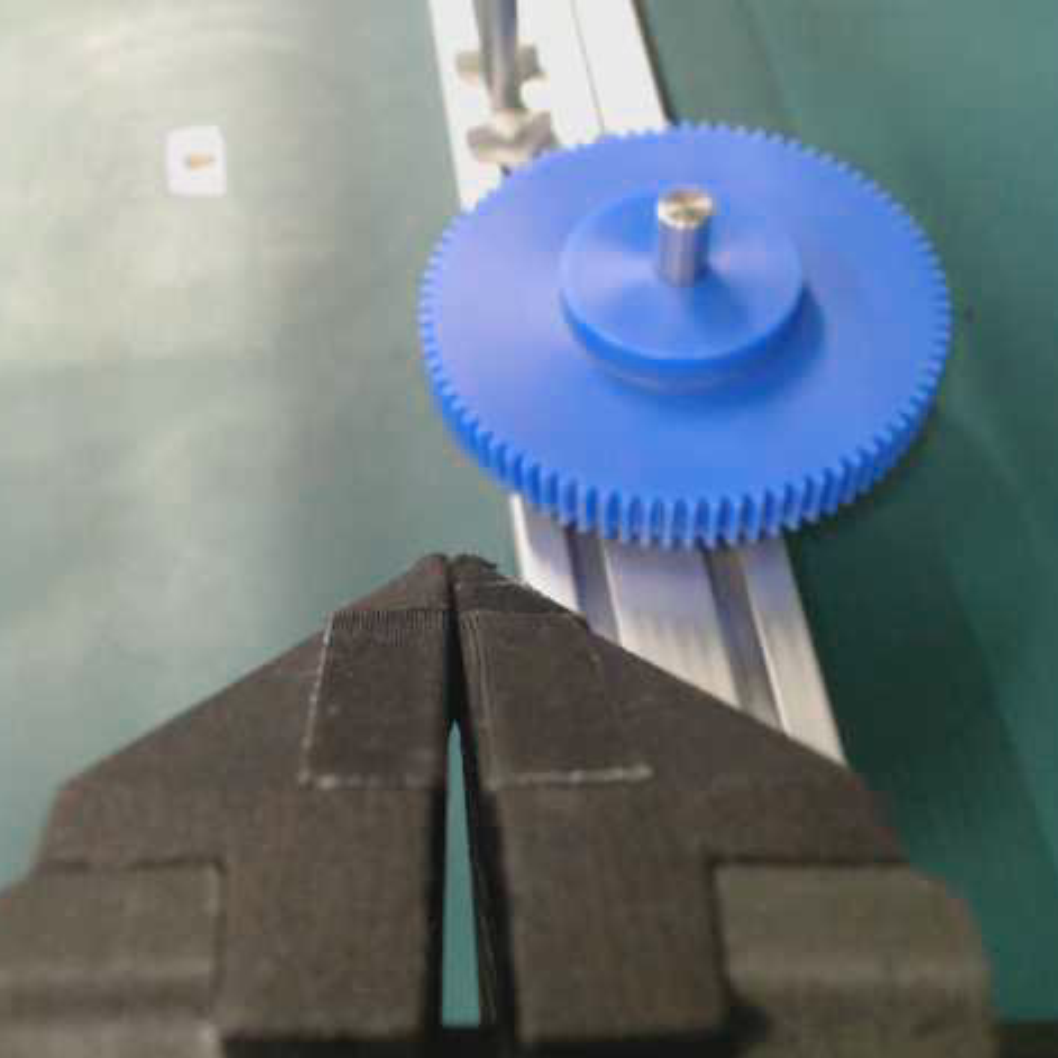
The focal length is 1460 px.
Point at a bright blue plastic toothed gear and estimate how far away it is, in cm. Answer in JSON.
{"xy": [719, 409], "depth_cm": 32.2}
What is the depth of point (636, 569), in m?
0.34
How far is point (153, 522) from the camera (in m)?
0.38
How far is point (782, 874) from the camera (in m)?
0.08
